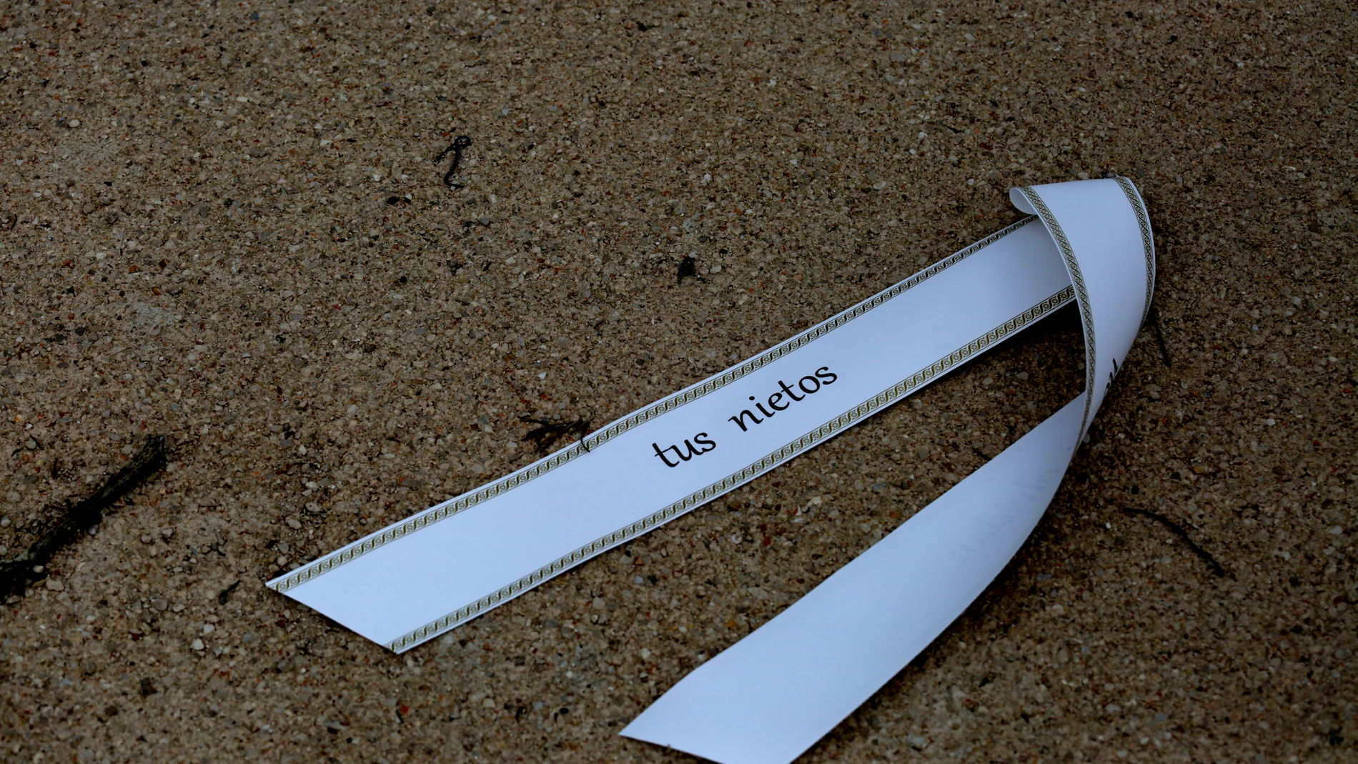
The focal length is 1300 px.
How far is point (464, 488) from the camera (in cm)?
51.2
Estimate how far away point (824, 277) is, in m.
0.564
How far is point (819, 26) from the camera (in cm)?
63.8
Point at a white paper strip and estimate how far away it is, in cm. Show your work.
Location: (687, 447)
Opposite edges: (329, 615), (1057, 262)
Size in the image = sqrt((1057 - 329)^2 + (615 - 262)^2) = 809 px
True size: about 32.0 cm
Depth = focal length * true size / size in the image = 1300 * 32.0 / 809 = 51.4 cm
